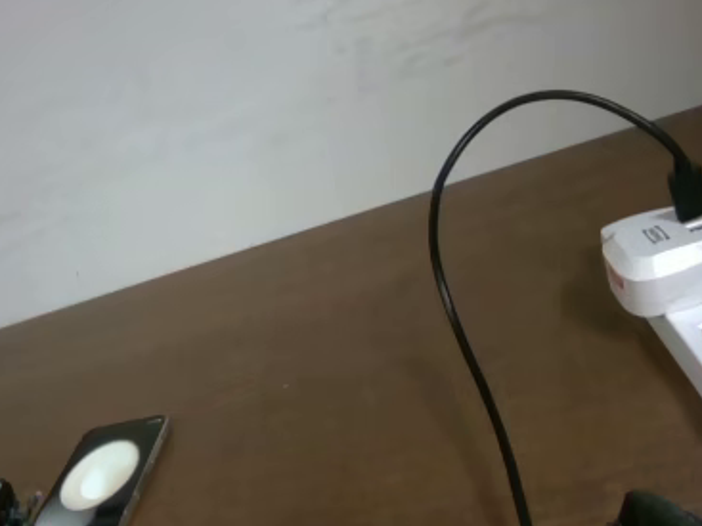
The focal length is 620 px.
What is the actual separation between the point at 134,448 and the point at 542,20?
48.2 centimetres

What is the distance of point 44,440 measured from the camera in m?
0.464

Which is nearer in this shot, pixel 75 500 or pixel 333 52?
pixel 75 500

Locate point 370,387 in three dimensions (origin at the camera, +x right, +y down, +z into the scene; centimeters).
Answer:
(1.2, 8.0, 39.6)

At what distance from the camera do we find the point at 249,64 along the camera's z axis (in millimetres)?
569

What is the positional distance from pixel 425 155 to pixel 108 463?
1.293ft

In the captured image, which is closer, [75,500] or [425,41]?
[75,500]

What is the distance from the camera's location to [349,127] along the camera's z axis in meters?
0.598

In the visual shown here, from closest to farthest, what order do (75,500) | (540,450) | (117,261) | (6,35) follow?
(540,450) < (75,500) < (6,35) < (117,261)

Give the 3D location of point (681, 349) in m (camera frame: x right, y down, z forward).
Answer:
(0.164, 0.043, 0.313)

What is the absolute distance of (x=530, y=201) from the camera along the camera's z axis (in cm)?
54.1

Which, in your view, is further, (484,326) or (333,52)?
(333,52)

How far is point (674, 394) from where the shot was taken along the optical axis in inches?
12.45

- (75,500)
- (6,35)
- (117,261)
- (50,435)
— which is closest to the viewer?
(75,500)

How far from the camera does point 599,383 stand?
33.9cm

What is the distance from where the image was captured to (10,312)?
69.0 centimetres

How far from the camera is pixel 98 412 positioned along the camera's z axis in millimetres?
476

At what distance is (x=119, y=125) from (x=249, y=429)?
1.141ft

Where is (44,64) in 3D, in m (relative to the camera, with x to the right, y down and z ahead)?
(-0.283, -0.184, 0.565)

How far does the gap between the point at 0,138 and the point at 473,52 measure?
0.458 m

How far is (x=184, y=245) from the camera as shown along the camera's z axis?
65.4cm

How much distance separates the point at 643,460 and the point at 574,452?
0.030 metres

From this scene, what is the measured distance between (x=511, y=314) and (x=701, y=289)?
0.121 metres
